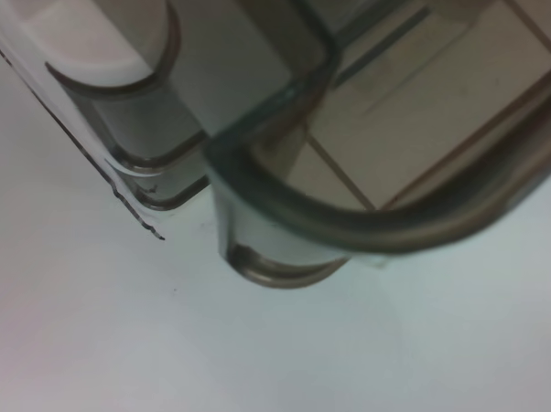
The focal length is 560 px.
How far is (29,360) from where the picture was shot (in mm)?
289

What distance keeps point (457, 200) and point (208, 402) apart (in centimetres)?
26.2

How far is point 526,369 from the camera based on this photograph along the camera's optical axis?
0.977 feet

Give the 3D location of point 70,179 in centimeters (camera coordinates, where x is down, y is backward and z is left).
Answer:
(-1.4, -30.2, 10.9)

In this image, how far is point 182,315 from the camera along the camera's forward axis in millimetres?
293

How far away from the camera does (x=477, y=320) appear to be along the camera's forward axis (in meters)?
0.301

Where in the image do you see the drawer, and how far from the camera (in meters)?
(286,211), 0.049 meters

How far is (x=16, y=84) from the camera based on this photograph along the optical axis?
307 mm

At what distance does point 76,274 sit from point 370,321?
0.157m

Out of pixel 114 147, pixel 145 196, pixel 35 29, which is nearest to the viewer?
pixel 35 29

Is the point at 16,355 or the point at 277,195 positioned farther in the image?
the point at 16,355

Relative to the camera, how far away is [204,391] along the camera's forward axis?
0.288 meters

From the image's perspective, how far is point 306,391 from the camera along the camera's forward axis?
0.291m

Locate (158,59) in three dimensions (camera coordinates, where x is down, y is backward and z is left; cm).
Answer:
(-3.3, -12.6, 2.6)

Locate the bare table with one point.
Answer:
[259, 375]

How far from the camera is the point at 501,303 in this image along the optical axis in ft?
0.994

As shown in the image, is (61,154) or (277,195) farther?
(61,154)

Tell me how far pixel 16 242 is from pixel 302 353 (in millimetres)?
162
